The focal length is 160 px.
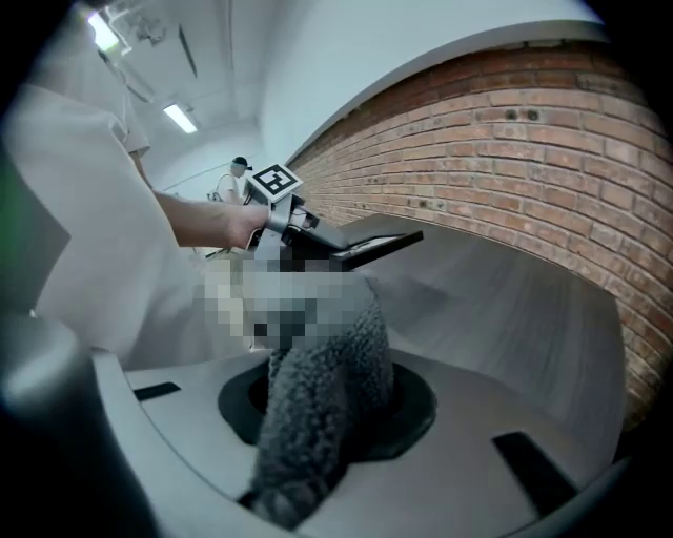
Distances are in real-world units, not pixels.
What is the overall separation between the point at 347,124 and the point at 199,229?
1.199 metres

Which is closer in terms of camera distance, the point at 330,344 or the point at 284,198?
the point at 330,344

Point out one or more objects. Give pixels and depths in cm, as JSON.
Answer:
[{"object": "grey fleecy cloth", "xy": [326, 378], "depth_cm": 5.3}]

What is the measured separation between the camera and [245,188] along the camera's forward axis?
232mm

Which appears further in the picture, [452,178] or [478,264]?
[452,178]

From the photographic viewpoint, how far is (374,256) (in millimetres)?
206

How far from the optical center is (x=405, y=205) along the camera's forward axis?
796 mm

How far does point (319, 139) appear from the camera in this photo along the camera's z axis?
127.9cm

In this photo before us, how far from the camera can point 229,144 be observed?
2749 millimetres

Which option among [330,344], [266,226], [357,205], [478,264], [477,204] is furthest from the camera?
[357,205]

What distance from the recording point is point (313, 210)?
220.6cm

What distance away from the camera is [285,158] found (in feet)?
6.521

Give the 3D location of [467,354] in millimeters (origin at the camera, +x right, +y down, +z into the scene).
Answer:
(220, 148, 199)

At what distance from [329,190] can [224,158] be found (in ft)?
11.002

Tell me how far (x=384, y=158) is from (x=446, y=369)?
97.6 centimetres

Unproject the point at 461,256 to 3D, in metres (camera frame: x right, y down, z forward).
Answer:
(0.394, -0.030, 0.423)

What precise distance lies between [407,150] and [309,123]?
0.941 m

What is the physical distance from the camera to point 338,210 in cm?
153.9
